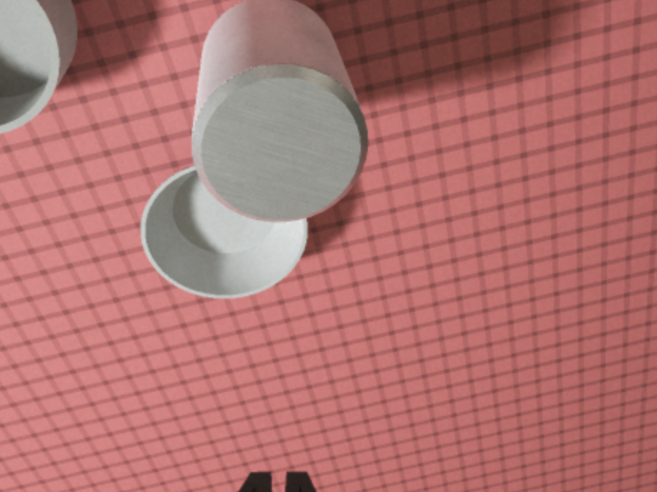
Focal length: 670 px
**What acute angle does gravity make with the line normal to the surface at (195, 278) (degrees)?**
65

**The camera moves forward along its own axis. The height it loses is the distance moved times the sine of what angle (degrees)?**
54

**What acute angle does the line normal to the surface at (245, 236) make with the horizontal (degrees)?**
90

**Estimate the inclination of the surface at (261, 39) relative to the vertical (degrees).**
0

